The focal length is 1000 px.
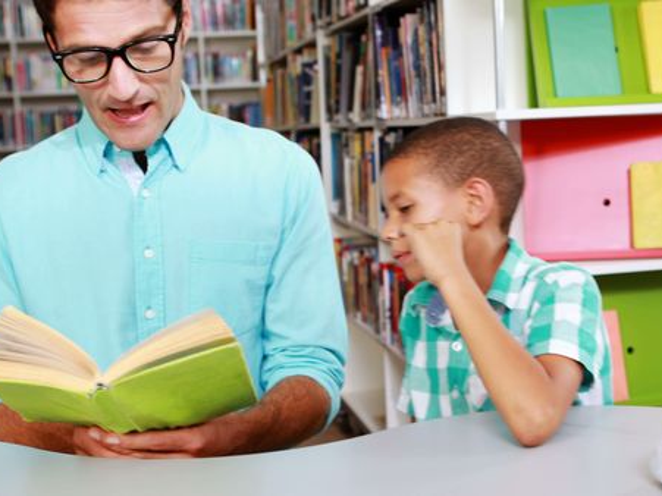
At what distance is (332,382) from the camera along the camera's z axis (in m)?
1.40

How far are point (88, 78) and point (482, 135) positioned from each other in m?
0.62

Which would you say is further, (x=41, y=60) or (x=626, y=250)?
(x=41, y=60)

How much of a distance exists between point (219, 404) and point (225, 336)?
16 cm

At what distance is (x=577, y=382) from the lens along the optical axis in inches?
47.1

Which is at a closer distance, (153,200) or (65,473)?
(65,473)

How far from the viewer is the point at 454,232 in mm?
1174

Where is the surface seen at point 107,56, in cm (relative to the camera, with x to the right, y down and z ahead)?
(-28, -24, 130)

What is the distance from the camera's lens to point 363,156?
11.2 feet

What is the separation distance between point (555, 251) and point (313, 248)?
92 cm

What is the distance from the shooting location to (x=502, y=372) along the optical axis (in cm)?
109

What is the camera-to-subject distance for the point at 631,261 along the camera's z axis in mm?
2143

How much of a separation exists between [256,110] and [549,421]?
6.33 meters

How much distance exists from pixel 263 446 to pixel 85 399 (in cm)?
34

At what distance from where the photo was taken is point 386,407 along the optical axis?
3.40 meters

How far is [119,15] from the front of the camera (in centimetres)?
129

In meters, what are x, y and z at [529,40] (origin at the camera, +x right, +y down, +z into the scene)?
(0.44, -0.46, 2.22)

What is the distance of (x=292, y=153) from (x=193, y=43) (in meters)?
5.78

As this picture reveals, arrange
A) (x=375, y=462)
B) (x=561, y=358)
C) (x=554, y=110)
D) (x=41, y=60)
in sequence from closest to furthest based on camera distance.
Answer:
(x=375, y=462) < (x=561, y=358) < (x=554, y=110) < (x=41, y=60)

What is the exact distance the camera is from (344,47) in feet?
11.6

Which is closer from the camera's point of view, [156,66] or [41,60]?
[156,66]

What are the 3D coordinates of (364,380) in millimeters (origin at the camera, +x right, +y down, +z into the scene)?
(136, 533, 4025)

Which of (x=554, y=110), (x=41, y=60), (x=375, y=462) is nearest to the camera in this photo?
(x=375, y=462)
